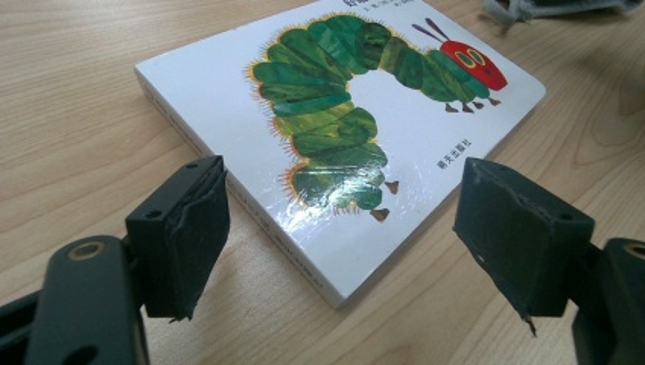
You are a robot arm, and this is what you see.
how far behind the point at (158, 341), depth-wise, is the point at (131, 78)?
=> ~5.3 cm
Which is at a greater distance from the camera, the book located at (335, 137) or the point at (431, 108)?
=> the point at (431, 108)
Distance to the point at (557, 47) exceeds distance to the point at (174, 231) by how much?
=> ~17.0 cm
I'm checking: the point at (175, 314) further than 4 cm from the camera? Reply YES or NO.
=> YES
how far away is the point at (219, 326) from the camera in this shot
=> ~10.7 cm
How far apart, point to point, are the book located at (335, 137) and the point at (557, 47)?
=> ~20.6 cm
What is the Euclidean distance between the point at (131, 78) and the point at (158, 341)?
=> ~11.8 cm
